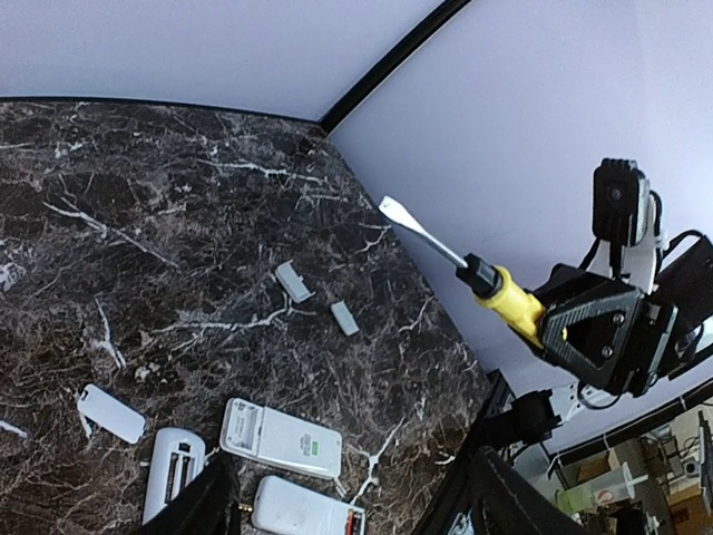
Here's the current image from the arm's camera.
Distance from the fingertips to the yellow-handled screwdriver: 9.1 centimeters.
